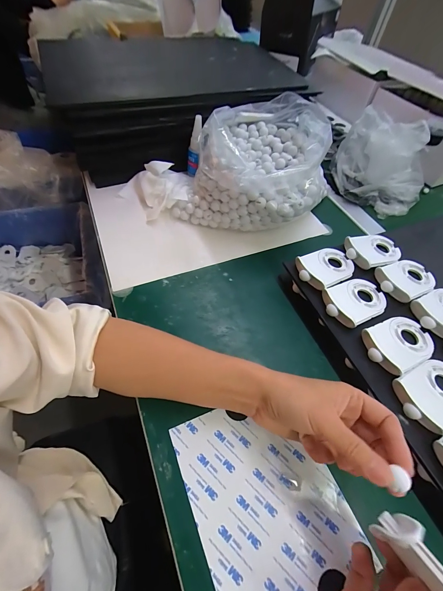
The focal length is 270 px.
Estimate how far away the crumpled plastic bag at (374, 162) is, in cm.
52.1
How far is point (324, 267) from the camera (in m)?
0.36
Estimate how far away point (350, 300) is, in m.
0.34
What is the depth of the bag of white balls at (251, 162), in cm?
46.0
